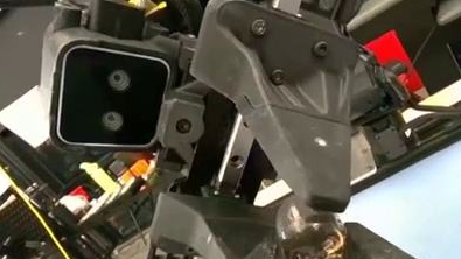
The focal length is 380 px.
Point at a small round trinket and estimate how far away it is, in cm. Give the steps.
Pixel: (312, 247)
Edge pixels: (278, 231), (343, 254)
Size in the image = √((343 - 278)² + (254 - 231)²) = 69 px
Physical size ≈ 1.8 cm
Depth = focal length × physical size / size in the image = 380 × 1.8 / 69 = 9.9 cm
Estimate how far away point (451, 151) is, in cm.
46.0
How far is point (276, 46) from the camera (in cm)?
13.0
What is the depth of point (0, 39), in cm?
294.0
